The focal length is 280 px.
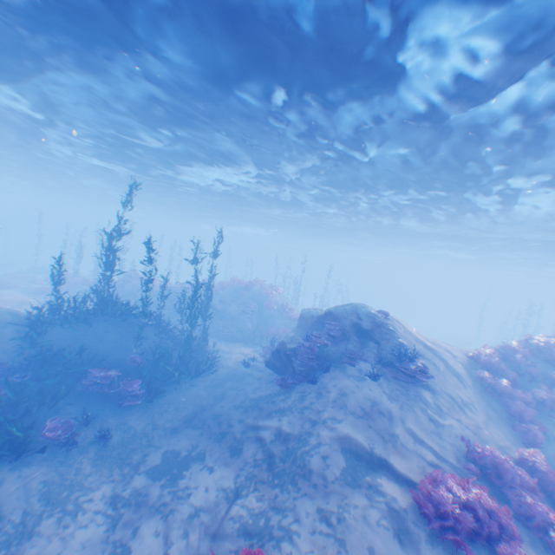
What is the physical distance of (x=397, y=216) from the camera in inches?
1036

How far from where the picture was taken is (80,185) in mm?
37062

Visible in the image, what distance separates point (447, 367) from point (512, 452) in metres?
3.34

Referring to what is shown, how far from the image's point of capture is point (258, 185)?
23.8 metres

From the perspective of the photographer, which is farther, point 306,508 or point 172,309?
point 172,309

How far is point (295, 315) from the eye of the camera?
22.9 m

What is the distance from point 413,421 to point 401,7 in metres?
11.8

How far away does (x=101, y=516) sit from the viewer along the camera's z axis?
6957mm

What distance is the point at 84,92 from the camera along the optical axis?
13547 mm

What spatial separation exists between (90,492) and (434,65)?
15875 millimetres

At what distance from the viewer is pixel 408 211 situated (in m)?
24.1

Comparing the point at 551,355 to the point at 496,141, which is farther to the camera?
the point at 551,355

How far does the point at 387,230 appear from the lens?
33.1 metres

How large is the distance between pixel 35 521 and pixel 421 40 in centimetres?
1614

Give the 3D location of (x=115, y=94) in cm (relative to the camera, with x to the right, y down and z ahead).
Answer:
(-775, -875, 1330)

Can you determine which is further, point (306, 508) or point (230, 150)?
point (230, 150)

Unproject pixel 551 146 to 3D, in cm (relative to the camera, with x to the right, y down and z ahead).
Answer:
(1145, -550, 1162)

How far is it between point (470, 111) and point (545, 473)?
12349 mm

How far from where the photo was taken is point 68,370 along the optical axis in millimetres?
10648

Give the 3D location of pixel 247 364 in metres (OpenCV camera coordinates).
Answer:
(-1.59, 4.62, 14.71)

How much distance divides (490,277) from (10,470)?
8344cm

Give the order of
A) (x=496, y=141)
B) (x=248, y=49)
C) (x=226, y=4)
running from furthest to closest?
(x=496, y=141)
(x=248, y=49)
(x=226, y=4)

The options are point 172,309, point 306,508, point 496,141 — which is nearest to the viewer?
point 306,508
